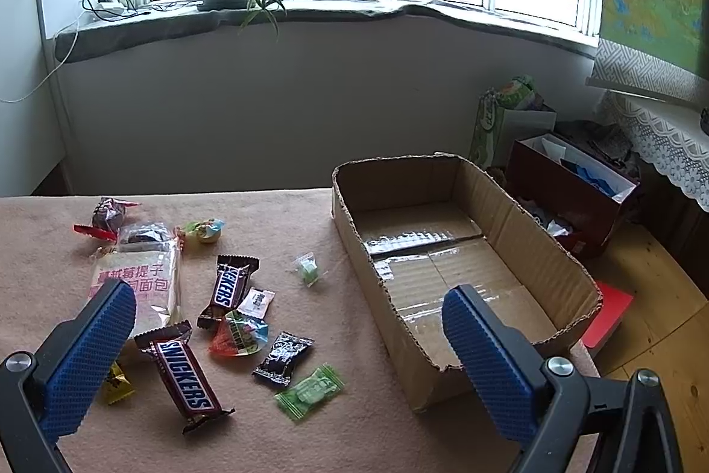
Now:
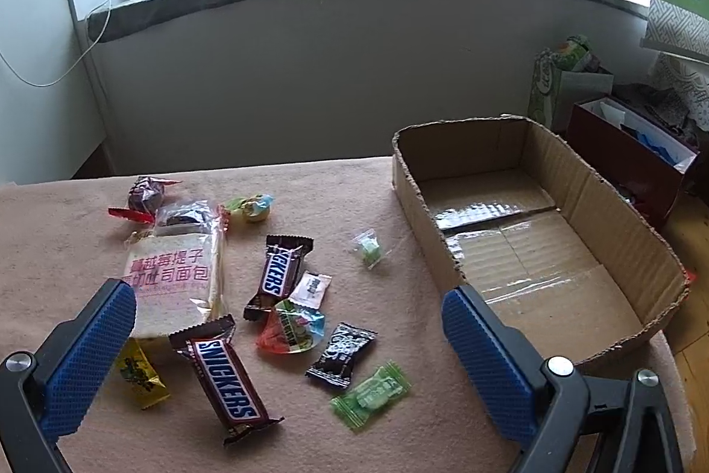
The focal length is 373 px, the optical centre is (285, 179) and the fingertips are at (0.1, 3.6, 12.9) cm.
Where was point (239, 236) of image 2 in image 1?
[192, 255]
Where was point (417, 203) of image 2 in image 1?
[350, 231]
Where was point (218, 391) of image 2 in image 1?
[178, 384]
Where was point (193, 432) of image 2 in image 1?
[156, 424]
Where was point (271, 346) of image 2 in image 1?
[222, 350]
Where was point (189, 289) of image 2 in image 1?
[151, 298]
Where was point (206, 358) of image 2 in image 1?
[167, 356]
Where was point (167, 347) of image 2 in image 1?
[133, 347]
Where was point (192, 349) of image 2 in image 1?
[155, 349]
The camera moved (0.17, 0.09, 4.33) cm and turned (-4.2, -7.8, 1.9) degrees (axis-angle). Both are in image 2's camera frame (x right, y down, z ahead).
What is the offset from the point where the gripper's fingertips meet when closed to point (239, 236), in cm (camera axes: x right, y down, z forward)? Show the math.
Match in image 1: (192, 255)
Lens distortion: small
Without the rotation = (192, 255) rotated by (4.2, 7.8, -1.9) degrees = (247, 228)
Parallax in x = 247 − 239 = 8 px, too small to triangulate
Estimated depth ≈ 33.9 cm
Right of the camera ≈ -4.3 cm
Down from the camera ≈ 5.3 cm
From the fingertips = (right, down, depth) − fingertips = (-4.3, 5.3, 33.9) − (0.1, 3.6, 12.9) = (-4.4, 1.7, 21.0) cm
Would the fingertips close on that exact spot? no
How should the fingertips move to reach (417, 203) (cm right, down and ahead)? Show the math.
Match in image 1: (350, 231)
Lens distortion: too large to triangulate
Estimated depth ≈ 26.3 cm
Right of the camera ≈ 9.7 cm
Down from the camera ≈ 1.8 cm
From the fingertips = (right, down, depth) − fingertips = (9.7, 1.8, 26.3) − (0.1, 3.6, 12.9) = (9.6, -1.8, 13.4) cm
Would the fingertips close on that exact spot? no
